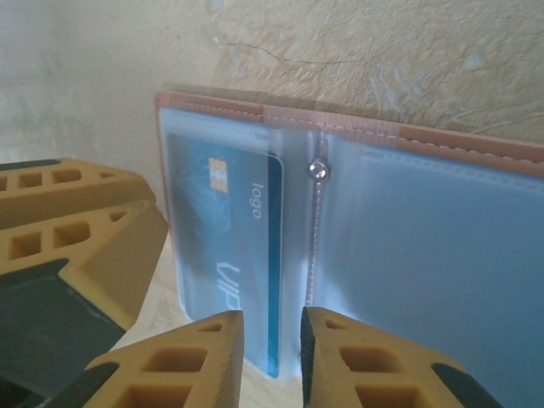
**Question:** Does the spot at pixel (266, 156) or the spot at pixel (386, 20) sit farther from the camera? Tell me briefly.
**Answer:** The spot at pixel (266, 156) sits farther back.

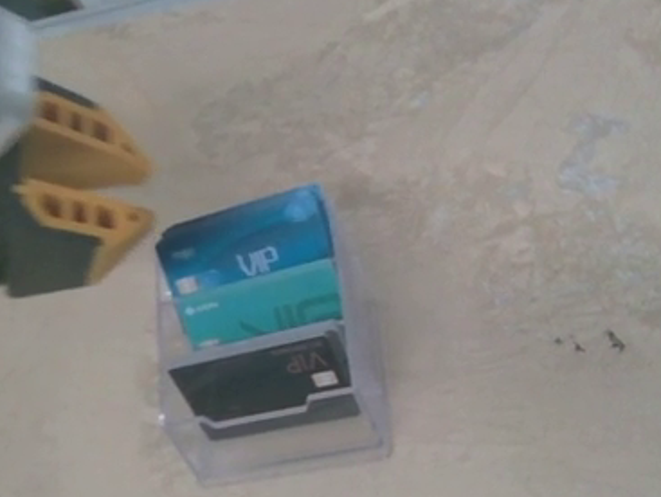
**Question:** Does the spot at pixel (13, 278) or the spot at pixel (191, 343) sit farther from the camera? Tell me briefly.
**Answer:** The spot at pixel (191, 343) sits farther back.

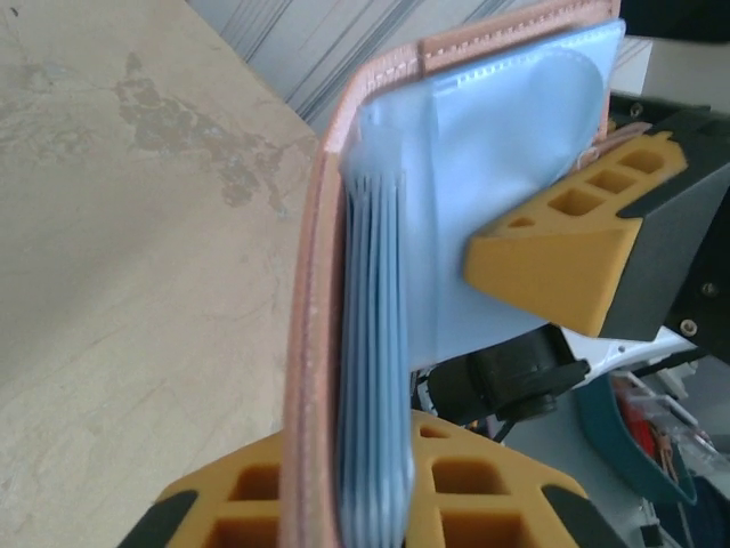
**Question:** Does the spot at pixel (244, 198) or the spot at pixel (407, 498) sit farther from the camera? Tell me briefly.
**Answer:** The spot at pixel (244, 198) sits farther back.

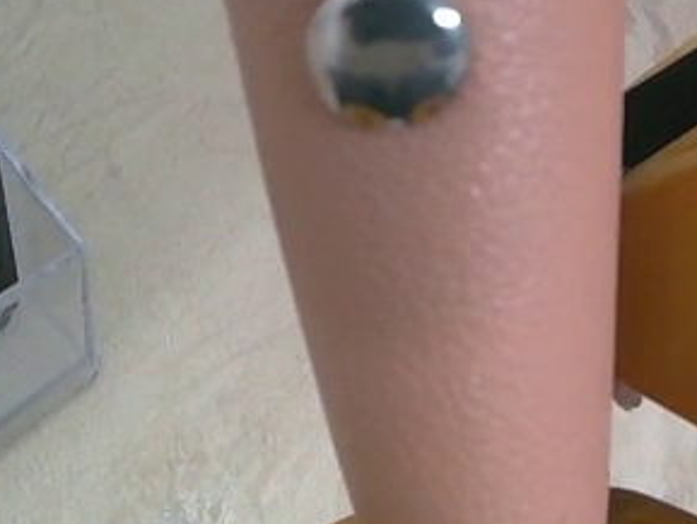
**Question:** Does the spot at pixel (162, 129) or the spot at pixel (3, 447) sit farther from the camera? Tell me briefly.
**Answer:** The spot at pixel (162, 129) sits farther back.

